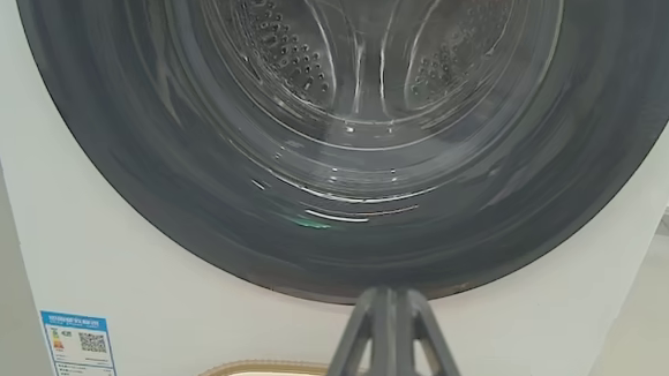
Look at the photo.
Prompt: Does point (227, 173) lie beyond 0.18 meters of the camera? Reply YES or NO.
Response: YES.

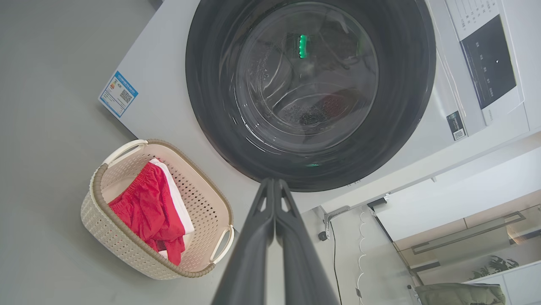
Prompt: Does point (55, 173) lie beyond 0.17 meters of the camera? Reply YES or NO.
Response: YES.

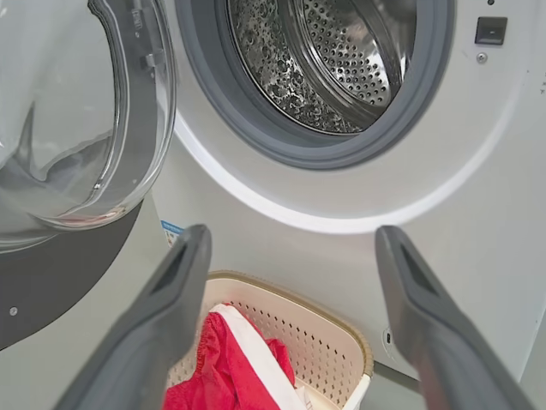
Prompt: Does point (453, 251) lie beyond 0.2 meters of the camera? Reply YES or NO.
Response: YES.

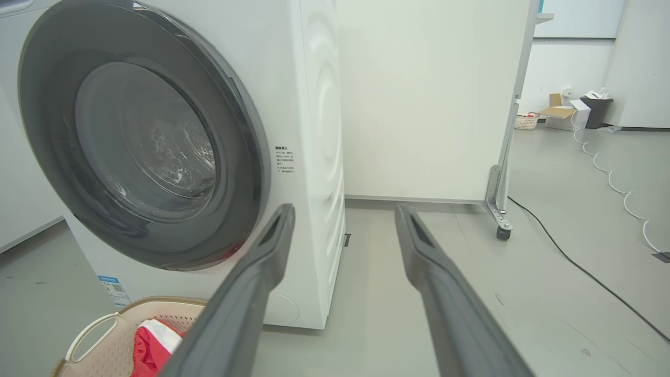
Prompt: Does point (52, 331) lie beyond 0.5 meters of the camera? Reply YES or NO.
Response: YES.

